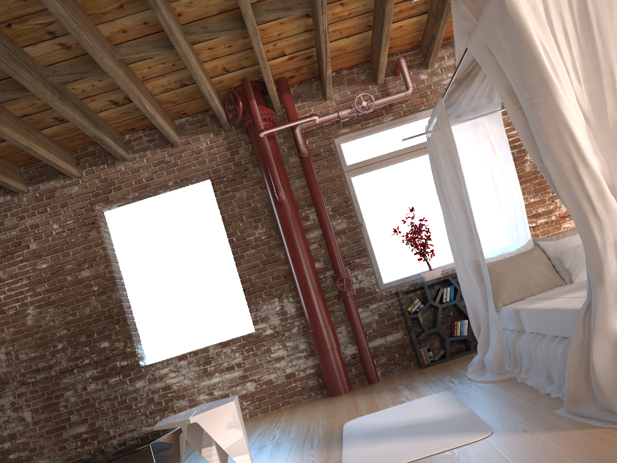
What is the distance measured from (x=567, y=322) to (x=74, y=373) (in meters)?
5.11

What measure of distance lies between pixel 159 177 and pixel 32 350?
7.63 feet

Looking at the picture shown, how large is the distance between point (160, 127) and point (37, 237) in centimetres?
190

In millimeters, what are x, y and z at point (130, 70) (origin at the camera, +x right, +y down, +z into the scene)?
(-1566, -1406, 5103)

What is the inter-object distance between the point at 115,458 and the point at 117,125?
4.14m

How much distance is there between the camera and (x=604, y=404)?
2.39m

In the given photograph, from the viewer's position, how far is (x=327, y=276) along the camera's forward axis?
6.02 metres

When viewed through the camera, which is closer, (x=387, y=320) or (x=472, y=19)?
(x=472, y=19)

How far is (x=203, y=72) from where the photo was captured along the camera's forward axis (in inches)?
206

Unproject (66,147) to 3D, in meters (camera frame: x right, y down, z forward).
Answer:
(-2.60, -0.89, 6.22)

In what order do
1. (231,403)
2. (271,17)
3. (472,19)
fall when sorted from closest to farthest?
(231,403)
(472,19)
(271,17)

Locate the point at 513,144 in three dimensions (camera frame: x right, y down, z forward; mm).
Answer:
(2264, -963, 6101)

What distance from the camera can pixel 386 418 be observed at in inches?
151

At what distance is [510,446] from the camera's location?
97.9 inches

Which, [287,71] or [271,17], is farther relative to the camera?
[287,71]

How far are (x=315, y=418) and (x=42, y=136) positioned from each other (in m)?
3.86

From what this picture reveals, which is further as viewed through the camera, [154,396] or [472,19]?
[154,396]

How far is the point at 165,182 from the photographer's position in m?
6.26

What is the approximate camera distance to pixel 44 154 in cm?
565

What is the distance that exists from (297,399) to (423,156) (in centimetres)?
301

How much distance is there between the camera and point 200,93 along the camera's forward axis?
594 centimetres

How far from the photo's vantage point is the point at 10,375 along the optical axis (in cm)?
607

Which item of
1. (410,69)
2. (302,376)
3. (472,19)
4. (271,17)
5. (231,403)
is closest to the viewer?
(231,403)
